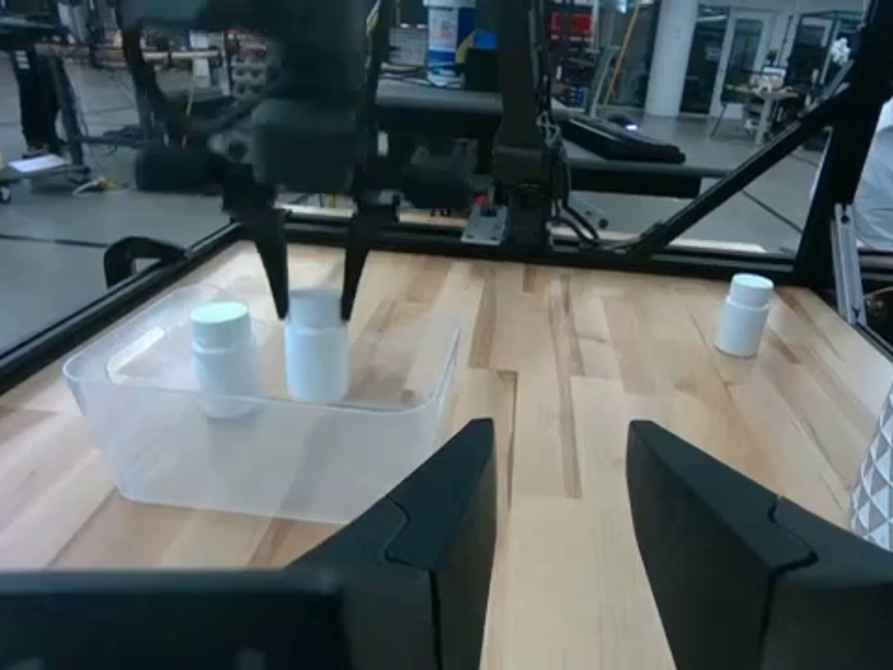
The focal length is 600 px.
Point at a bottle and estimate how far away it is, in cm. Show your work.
Location: (746, 308)
Opposite edges: (735, 356), (754, 277)
Size in the image = √((754 - 735)² + (356 - 277)²) = 81 px
Actual size ≈ 7.5 cm
Depth = focal length × actual size / size in the image = 600 × 7.5 / 81 = 55.6 cm
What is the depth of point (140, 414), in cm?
30.9
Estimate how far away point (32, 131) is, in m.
2.978
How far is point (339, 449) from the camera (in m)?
0.311
